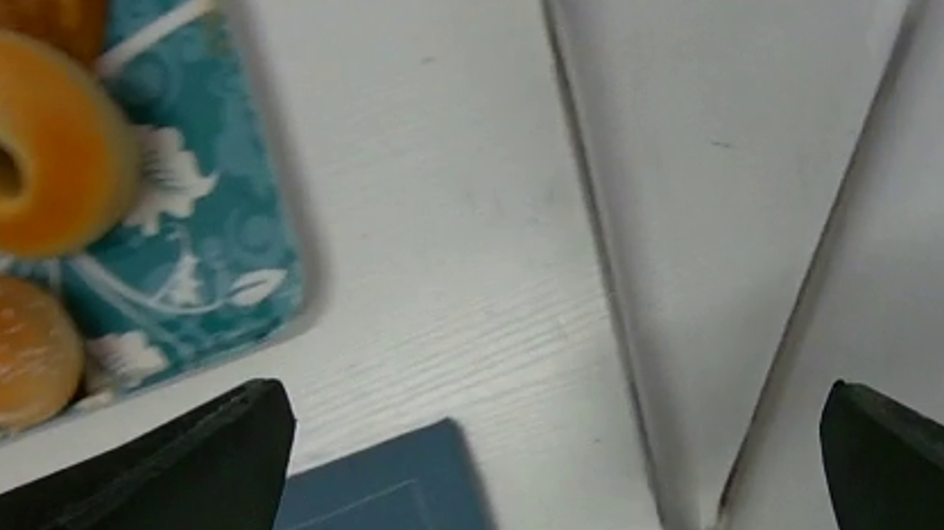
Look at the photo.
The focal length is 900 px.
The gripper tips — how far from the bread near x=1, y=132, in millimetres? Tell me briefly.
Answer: roughly 274 millimetres
